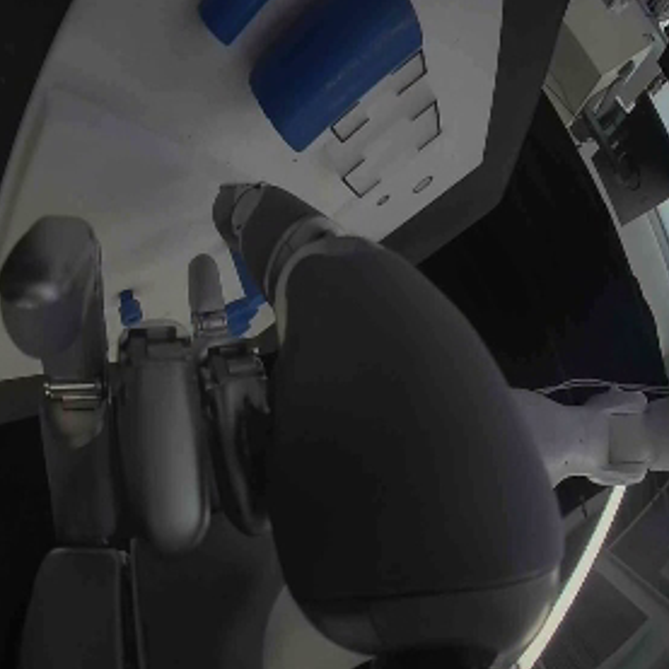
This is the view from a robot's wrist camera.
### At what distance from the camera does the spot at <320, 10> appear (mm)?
90 millimeters

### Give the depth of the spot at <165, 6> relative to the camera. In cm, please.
7.1 centimeters

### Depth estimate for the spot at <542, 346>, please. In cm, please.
119.1 centimeters

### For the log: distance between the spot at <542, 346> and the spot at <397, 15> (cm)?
138.6 centimeters

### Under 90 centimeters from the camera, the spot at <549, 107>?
no

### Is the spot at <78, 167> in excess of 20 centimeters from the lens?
no

